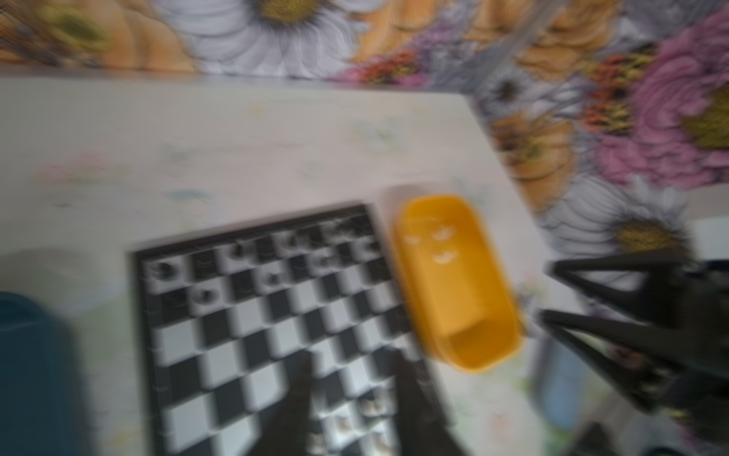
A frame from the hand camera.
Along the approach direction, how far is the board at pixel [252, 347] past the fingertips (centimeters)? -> About 14.2 centimeters.
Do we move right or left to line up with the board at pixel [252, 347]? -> Left.
